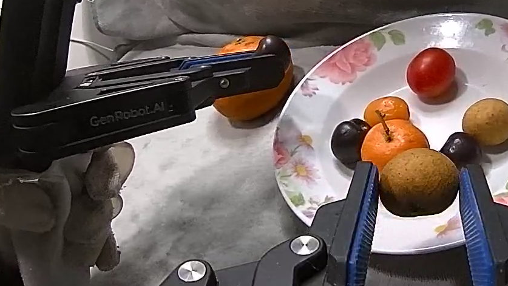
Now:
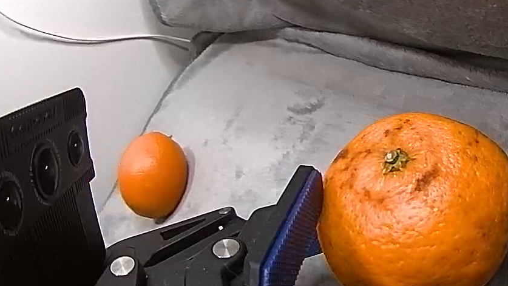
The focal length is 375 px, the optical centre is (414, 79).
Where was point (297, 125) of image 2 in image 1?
hidden
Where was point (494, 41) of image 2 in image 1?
[283, 8]
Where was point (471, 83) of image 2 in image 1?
hidden
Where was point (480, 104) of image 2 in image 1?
hidden
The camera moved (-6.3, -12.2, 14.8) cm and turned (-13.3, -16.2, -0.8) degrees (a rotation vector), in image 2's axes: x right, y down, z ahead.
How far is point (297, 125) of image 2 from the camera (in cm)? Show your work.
In image 1: hidden, so can't triangulate
Estimated depth ≈ 25.4 cm
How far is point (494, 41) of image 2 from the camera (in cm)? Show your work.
In image 1: (283, 8)
Lens distortion: too large to triangulate
Estimated depth ≈ 16.9 cm
